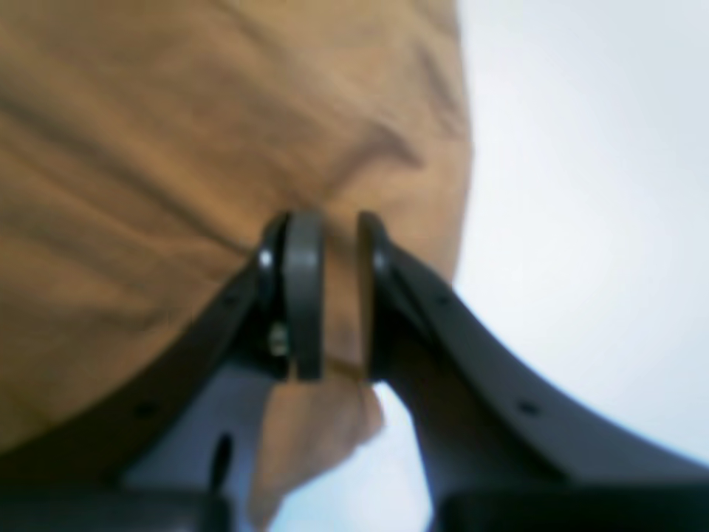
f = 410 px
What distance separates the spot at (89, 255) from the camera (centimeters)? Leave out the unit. 14.6
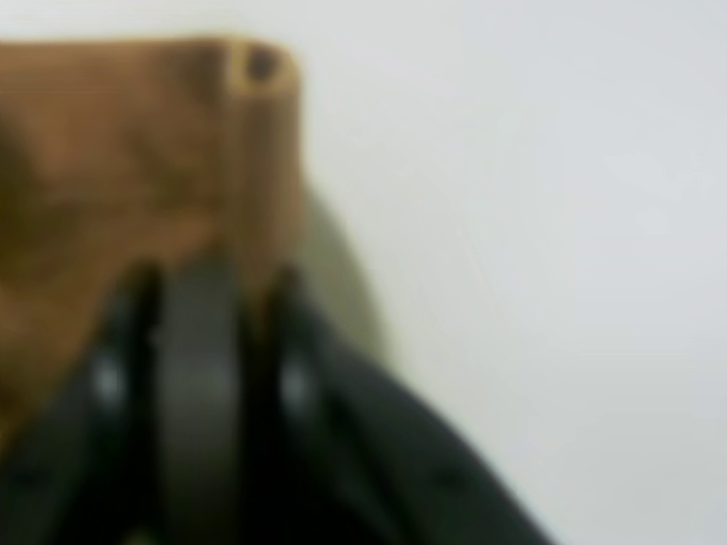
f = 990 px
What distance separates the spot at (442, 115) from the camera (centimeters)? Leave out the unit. 13.7
